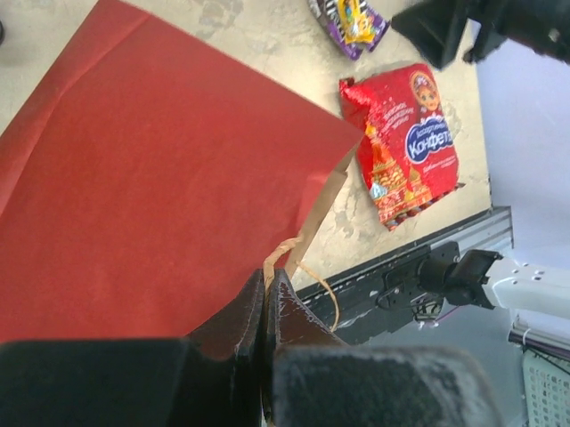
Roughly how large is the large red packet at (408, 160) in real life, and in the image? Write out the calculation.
Physical span: about 22.2 cm
Edge pixels: (381, 74), (424, 208)
Span in pixels = sqrt((424 - 381)^2 + (208 - 74)^2) = 141 px
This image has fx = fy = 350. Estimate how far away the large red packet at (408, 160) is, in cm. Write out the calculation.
Distance from the camera = focal length * physical span / span in pixels = 350 * 22.2 / 141 = 55.1 cm
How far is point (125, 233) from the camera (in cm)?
19.9
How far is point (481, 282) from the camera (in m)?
0.508
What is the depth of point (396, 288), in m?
0.616
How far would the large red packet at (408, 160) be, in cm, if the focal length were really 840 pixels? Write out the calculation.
Distance from the camera = focal length * physical span / span in pixels = 840 * 22.2 / 141 = 132.3 cm
